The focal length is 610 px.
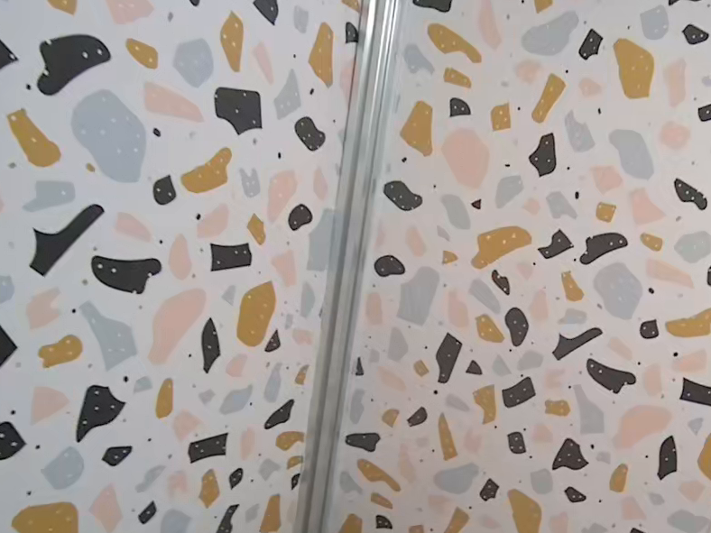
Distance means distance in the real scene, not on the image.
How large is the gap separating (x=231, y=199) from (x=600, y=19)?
1.310 ft

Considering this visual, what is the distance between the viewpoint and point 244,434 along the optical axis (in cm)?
71.1

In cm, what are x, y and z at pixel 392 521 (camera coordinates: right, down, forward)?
(4.5, 31.1, 77.9)

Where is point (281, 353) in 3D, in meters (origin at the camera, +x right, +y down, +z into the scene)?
(-0.079, 0.097, 0.746)

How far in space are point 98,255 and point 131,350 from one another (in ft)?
0.27

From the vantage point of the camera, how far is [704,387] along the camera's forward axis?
1.893 ft

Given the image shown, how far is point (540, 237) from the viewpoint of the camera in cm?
66.8

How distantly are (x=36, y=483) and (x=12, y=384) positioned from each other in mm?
78

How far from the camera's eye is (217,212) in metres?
0.62

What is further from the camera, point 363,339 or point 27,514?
point 363,339

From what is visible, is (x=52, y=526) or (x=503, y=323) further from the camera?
(x=503, y=323)

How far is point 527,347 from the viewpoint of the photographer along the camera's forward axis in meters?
0.68

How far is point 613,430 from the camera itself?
2.071ft

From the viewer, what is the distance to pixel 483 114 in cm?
69.5

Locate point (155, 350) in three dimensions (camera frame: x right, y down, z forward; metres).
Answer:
(-0.162, 0.072, 0.592)

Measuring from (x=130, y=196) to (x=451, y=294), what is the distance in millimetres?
334

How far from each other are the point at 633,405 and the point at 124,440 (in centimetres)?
49.5

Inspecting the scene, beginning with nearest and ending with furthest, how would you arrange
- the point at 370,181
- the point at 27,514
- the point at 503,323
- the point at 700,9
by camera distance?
the point at 27,514
the point at 700,9
the point at 503,323
the point at 370,181

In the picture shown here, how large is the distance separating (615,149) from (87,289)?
487 mm

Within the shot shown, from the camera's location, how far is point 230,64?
0.61m

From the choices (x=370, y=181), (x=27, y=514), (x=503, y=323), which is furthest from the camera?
(x=370, y=181)

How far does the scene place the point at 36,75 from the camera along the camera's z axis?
0.48m

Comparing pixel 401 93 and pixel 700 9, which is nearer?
pixel 700 9
